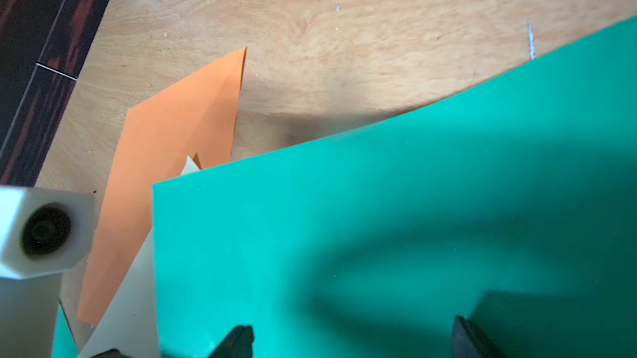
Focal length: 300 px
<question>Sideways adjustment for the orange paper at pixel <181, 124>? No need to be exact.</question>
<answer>13 centimeters to the left</answer>
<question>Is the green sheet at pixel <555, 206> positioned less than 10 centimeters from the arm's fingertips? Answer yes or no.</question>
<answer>yes</answer>
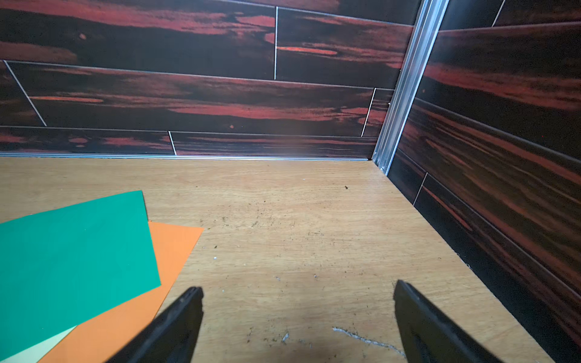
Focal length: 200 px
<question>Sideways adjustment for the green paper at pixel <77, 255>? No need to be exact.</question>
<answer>25 centimeters to the left</answer>
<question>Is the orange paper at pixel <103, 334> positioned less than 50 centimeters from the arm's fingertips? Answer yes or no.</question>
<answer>yes</answer>
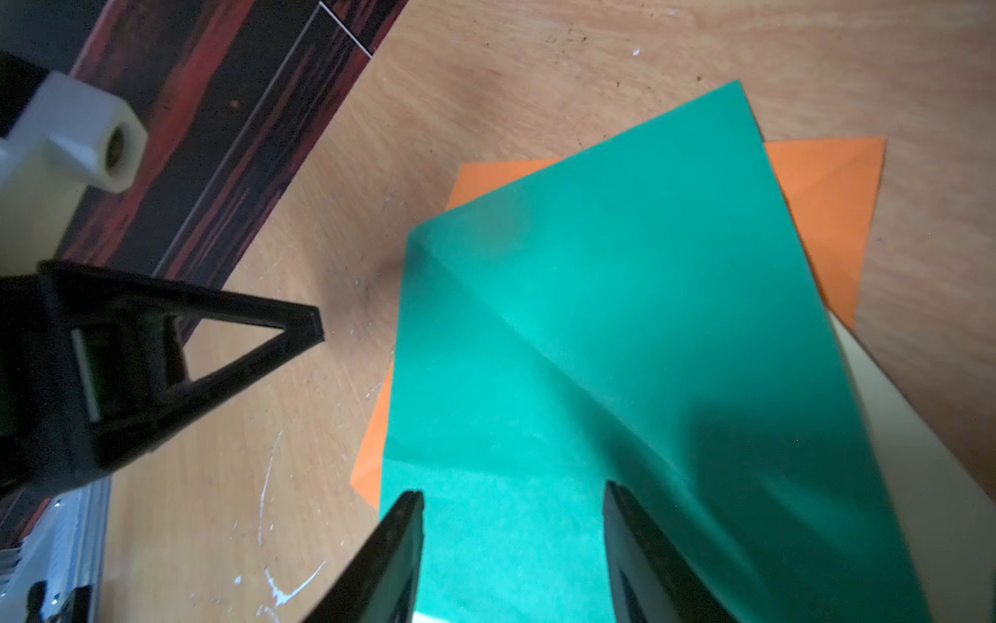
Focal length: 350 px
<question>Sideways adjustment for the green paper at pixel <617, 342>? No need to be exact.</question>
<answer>4 centimeters to the right</answer>
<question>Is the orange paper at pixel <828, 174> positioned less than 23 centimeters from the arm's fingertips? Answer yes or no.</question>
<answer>yes</answer>
